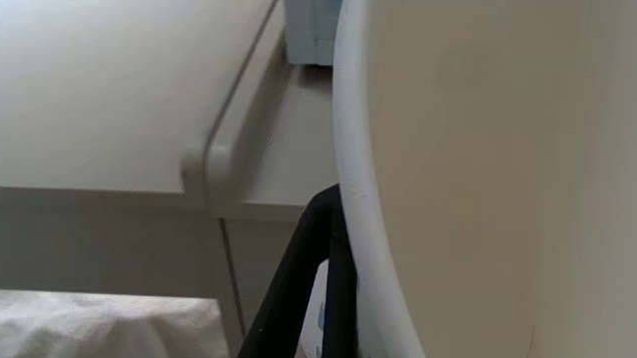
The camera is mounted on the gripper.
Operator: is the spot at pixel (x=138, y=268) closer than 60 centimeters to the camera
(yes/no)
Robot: Yes.
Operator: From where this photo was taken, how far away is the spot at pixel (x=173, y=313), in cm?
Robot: 69.7 centimeters.
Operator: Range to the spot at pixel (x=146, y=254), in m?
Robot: 0.445 meters.
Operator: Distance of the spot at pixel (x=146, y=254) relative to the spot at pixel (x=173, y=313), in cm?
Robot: 27.1 centimeters.
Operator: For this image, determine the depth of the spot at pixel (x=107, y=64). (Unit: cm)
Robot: 55.4 centimeters.
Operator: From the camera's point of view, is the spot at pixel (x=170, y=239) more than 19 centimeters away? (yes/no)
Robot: Yes.
